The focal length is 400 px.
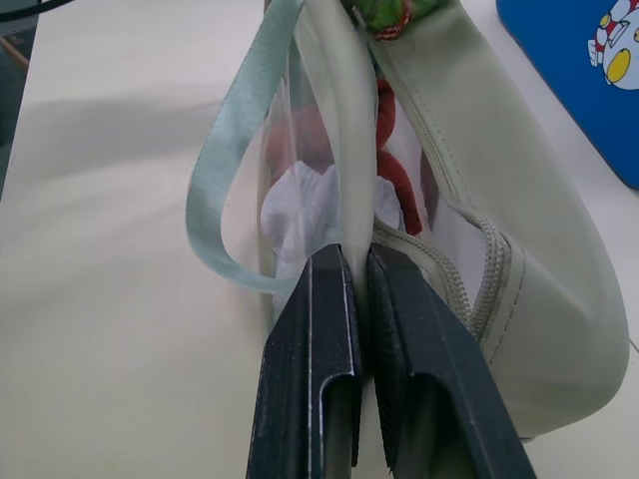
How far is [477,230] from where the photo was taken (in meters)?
0.096

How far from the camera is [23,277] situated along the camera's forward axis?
23.0 centimetres

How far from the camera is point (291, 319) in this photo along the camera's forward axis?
0.218 ft

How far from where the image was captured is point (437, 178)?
0.400 feet

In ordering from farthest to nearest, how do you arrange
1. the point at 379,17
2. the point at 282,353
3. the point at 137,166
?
the point at 137,166 → the point at 379,17 → the point at 282,353

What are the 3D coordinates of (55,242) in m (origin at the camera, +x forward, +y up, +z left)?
(0.246, -0.003, 0.163)

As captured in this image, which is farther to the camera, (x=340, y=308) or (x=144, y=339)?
(x=144, y=339)

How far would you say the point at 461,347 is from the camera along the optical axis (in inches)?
2.36

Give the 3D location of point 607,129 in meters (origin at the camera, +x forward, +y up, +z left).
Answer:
(0.357, 0.100, -0.268)

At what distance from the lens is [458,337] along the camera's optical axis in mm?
61

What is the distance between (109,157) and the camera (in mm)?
293

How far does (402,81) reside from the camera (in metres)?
0.135

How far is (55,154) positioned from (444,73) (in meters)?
0.283

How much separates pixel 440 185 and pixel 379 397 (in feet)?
0.242

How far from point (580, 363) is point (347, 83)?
8.6 cm

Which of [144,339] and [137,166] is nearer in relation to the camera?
[144,339]

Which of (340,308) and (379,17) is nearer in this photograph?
(340,308)

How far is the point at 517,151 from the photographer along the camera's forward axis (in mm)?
118

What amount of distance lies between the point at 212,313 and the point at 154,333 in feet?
0.108

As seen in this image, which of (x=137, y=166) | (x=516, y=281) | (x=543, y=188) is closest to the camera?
(x=516, y=281)

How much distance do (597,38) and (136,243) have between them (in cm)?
43.3

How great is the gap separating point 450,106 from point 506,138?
0.069 feet

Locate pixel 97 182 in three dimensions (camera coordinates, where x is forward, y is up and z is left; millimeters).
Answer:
(278, 40, 154)
